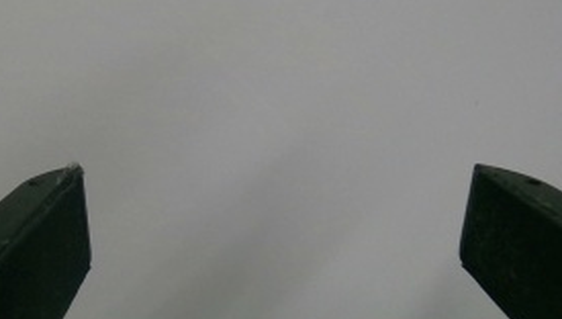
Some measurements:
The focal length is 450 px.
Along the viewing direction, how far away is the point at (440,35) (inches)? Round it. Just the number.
9
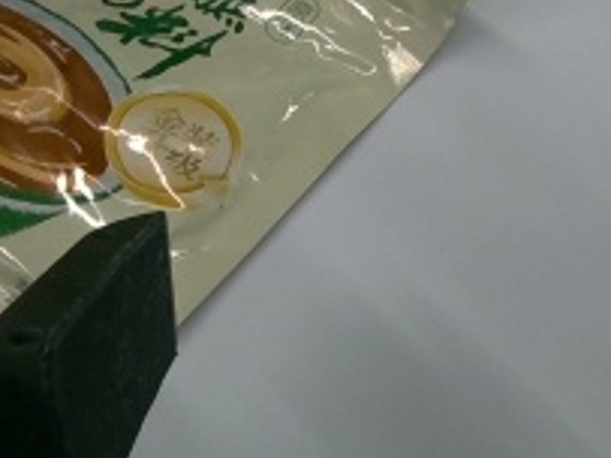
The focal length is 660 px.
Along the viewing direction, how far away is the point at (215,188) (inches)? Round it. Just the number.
6
